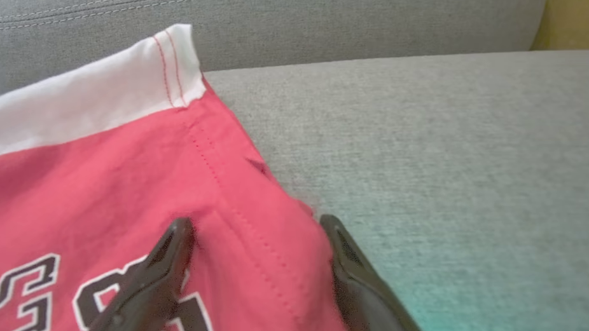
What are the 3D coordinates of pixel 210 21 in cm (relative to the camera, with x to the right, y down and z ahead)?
(-7.0, -11.9, 26.5)

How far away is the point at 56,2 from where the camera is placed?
245mm

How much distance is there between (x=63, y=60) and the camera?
0.264 metres

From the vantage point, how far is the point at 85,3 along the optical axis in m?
0.247

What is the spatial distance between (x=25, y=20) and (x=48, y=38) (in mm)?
23

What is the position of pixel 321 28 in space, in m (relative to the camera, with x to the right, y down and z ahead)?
(0.021, -0.113, 0.279)

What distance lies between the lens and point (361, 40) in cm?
28.9

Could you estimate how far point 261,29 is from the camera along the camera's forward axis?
0.274m

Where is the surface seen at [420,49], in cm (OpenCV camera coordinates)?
(10.8, -10.0, 30.0)

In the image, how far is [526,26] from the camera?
12.22 inches

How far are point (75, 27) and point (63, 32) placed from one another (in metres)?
0.013

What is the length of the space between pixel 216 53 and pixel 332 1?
0.103 m

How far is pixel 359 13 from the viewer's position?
0.277 metres

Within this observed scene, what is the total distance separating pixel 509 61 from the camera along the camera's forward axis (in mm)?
147

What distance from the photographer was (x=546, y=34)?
326 mm
